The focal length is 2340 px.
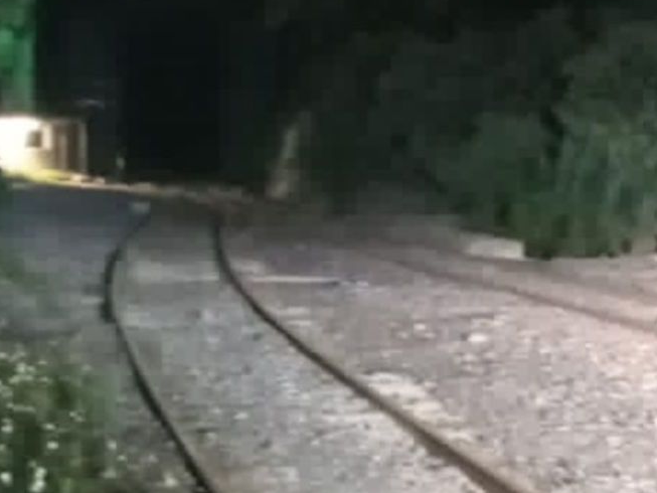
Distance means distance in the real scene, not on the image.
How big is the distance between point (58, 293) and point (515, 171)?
11893 mm

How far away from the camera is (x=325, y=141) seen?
5297 cm

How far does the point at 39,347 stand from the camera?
18.1 meters

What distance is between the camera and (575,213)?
31.4m

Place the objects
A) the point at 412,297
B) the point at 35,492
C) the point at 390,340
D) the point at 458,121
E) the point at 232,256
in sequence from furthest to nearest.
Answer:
the point at 458,121, the point at 232,256, the point at 412,297, the point at 390,340, the point at 35,492

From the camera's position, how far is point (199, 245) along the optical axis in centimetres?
3337

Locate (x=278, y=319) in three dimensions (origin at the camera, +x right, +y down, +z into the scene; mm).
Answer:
(-467, 678, 21728)

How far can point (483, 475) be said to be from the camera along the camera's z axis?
1285 centimetres

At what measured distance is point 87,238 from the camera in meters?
34.4

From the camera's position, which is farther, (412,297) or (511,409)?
(412,297)

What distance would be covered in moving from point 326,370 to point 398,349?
180 cm

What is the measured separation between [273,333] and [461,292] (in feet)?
15.5

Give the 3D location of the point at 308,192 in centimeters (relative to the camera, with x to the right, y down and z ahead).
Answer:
(-47, -125, 5411)

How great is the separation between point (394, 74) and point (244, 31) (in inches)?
1137

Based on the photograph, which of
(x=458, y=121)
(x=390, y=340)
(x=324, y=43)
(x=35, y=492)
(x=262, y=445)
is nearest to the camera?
(x=35, y=492)

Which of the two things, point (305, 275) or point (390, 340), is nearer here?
point (390, 340)

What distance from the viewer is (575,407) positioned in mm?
16104

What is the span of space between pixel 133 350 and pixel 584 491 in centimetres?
684

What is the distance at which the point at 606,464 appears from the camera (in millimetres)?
13678

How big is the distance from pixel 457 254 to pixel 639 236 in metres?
2.51

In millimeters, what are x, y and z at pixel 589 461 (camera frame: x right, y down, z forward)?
(1532, 1263, 13800)

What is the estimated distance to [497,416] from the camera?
15.7m

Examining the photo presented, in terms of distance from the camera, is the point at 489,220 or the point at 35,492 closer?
the point at 35,492
